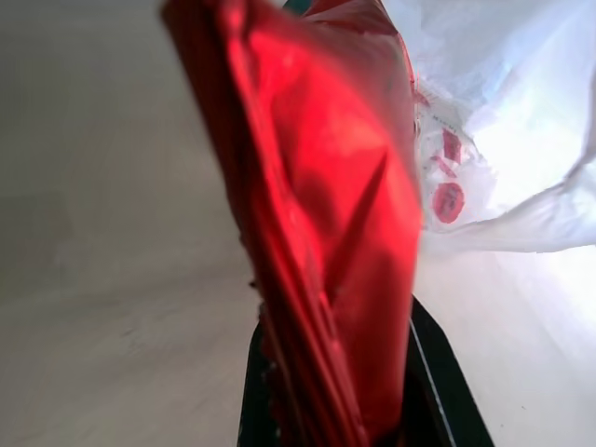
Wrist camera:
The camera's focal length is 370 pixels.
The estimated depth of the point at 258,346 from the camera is 0.071 m.
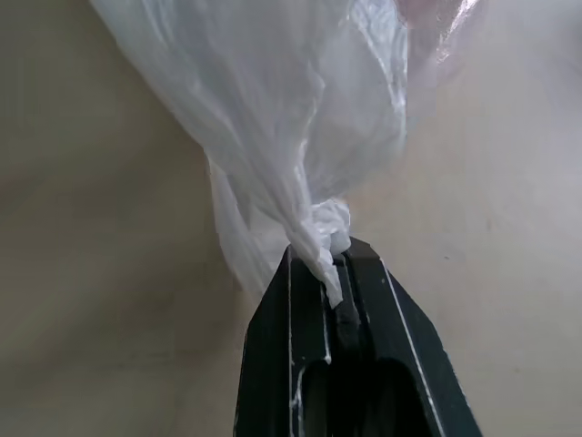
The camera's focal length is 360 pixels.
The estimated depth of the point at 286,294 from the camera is 0.066 m.
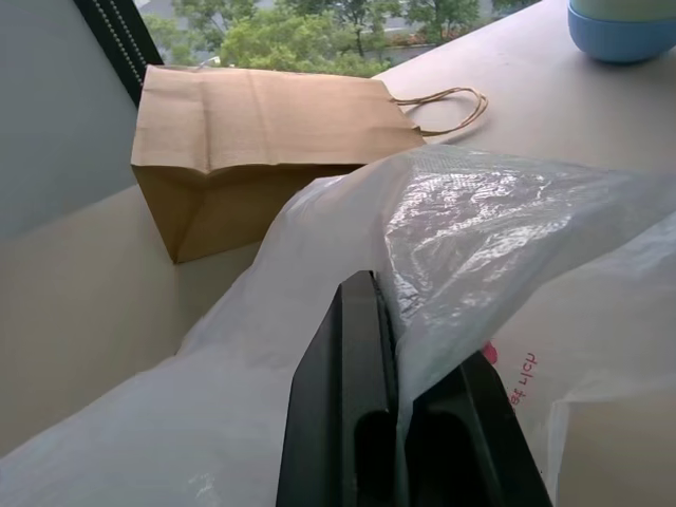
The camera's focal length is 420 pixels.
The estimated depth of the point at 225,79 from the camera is 0.376 m.
